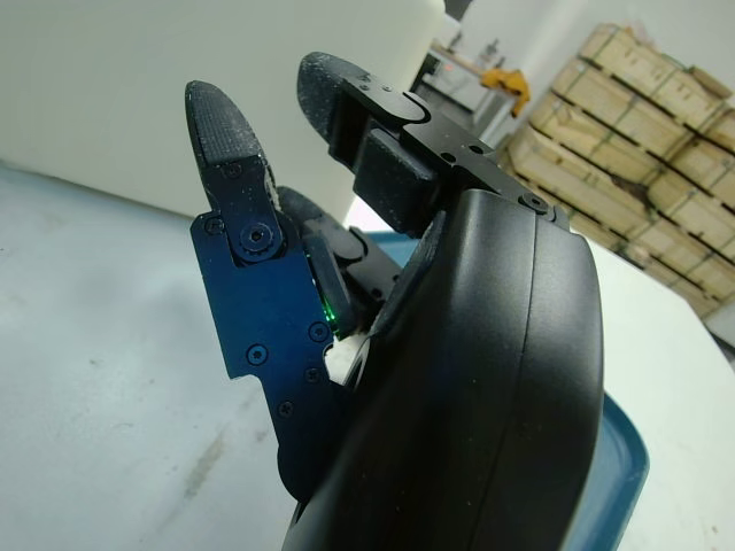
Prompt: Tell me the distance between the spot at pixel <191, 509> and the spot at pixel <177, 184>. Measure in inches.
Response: Around 6.9 inches, point to point.

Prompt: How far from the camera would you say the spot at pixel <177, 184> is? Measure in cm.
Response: Roughly 21.6 centimetres from the viewpoint.

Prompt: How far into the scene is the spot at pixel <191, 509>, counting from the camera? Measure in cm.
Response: Roughly 13.1 centimetres from the viewpoint.

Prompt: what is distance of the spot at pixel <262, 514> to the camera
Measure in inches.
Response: Approximately 5.5 inches.

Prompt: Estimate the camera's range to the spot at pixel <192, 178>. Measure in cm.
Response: 21.3 centimetres, roughly.

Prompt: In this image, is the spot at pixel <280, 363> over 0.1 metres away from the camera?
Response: no

